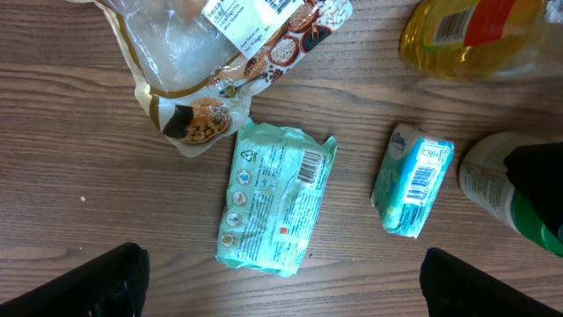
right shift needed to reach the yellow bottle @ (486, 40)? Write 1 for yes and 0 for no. 1
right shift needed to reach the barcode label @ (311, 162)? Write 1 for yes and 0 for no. 1
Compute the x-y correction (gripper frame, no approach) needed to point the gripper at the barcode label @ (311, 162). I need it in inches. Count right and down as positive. [0.9, 1.0]
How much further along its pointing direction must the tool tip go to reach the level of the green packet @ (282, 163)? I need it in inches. 4.8
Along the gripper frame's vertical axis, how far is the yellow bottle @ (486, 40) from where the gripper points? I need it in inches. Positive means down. -2.5
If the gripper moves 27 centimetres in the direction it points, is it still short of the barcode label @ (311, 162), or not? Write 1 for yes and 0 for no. 0
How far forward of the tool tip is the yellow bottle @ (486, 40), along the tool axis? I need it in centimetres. 6.9
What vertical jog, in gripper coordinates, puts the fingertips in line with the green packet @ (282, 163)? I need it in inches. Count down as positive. 1.0
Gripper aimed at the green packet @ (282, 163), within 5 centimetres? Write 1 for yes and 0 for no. 1
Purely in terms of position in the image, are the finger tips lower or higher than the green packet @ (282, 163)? lower
